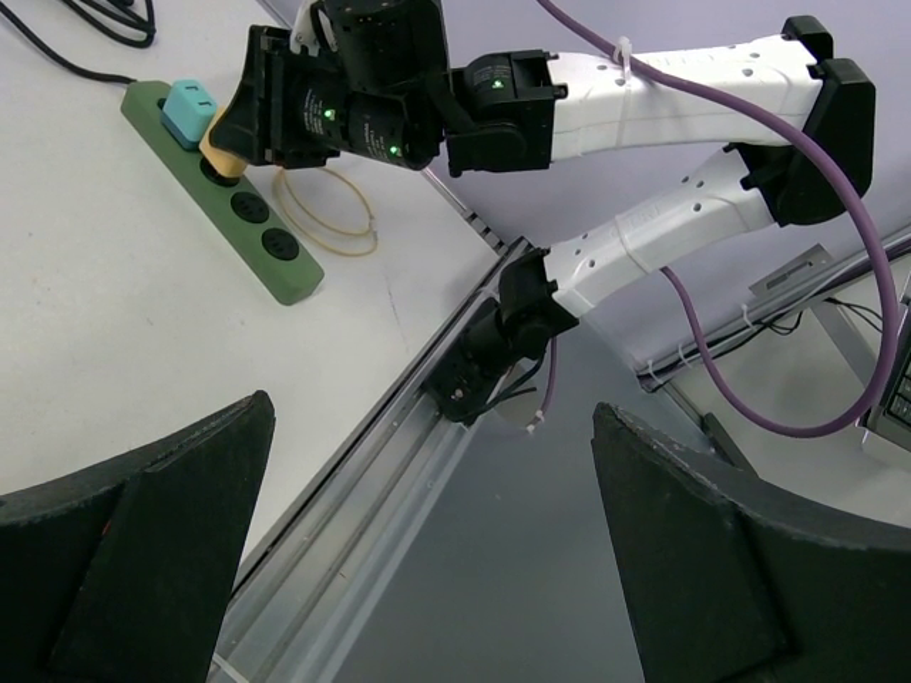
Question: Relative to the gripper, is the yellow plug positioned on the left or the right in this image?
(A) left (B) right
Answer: A

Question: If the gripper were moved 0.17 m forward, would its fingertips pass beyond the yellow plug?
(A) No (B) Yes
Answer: A

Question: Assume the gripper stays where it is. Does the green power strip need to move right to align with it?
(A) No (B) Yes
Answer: B

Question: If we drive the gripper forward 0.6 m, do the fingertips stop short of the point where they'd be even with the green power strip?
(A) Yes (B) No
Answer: B

